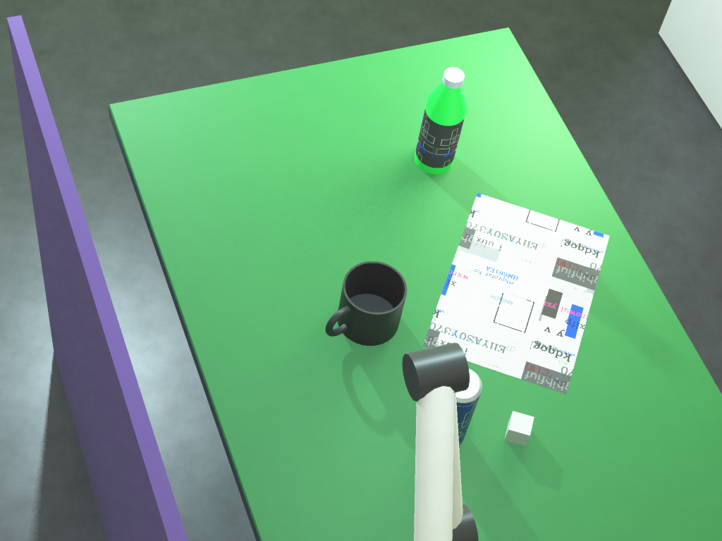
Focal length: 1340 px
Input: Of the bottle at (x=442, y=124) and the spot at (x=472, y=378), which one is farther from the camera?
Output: the bottle at (x=442, y=124)
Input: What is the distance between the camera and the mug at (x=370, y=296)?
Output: 1.91 m
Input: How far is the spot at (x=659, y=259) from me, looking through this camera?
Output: 2.89 m
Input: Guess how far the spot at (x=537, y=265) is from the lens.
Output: 1.98 m
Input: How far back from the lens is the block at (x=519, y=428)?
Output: 1.79 m
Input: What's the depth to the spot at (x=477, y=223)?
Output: 2.02 m
